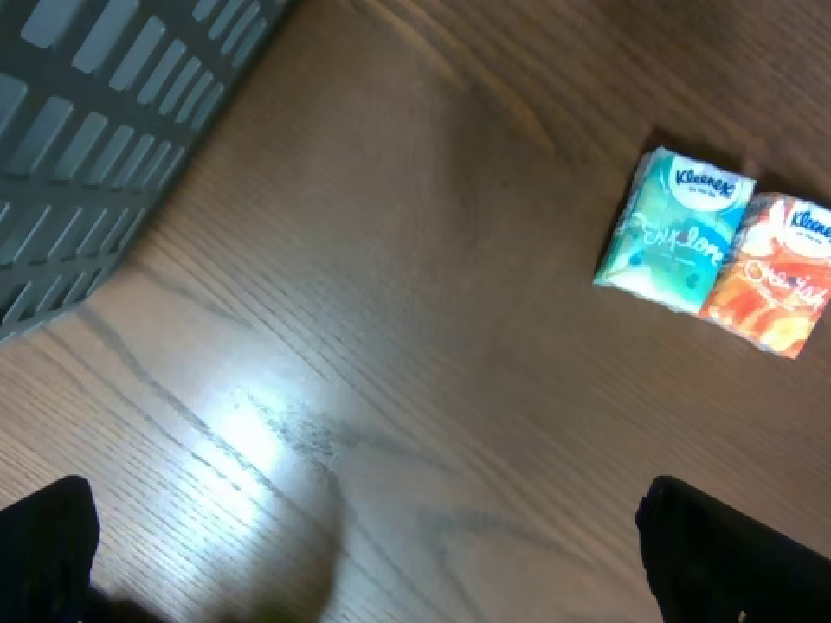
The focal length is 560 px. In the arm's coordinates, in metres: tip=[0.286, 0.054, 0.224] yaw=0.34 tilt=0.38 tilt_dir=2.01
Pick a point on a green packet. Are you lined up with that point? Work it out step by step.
Green packet: at (667, 253)
Where the gripper would land: (376, 339)
Error right in the image ≈ 0.147 m
Error up in the image ≈ 0.050 m
Image right, in the arm's axes = (cos(yaw), sin(yaw)) = (cos(0.34), sin(0.34)) = (0.943, 0.333)
Image up, in the arm's axes = (-sin(yaw), cos(yaw)) = (-0.333, 0.943)
Move = error right × image right + error up × image up = 0.147 × (0.943, 0.333) + 0.050 × (-0.333, 0.943) = (0.122, 0.096) m
Goal = tip + move = (0.286, 0.054) + (0.122, 0.096) = (0.408, 0.150) m
Distance to move = √(0.122² + 0.096²) = 0.155 m
Lined up (within 0.02 m)? 0.155 ≥ 0.02, so no
